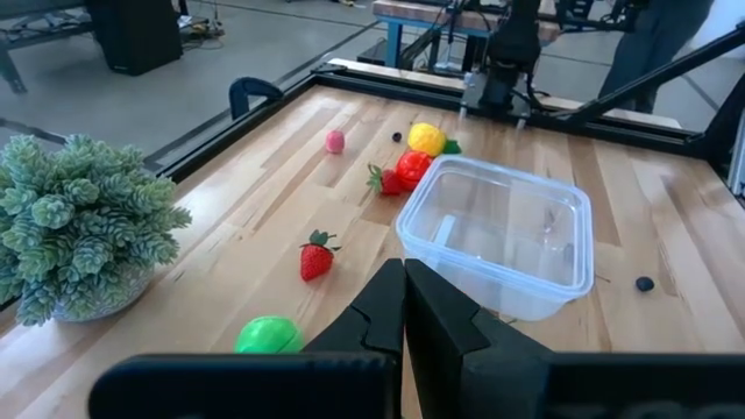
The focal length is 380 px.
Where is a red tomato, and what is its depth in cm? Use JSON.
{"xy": [414, 162], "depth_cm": 48.8}
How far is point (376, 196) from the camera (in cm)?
48.8
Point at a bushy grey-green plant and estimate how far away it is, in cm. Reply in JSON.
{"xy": [89, 214], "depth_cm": 25.7}
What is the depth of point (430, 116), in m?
0.696
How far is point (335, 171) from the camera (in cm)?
52.7
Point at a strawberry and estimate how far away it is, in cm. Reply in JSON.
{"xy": [317, 256], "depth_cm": 36.5}
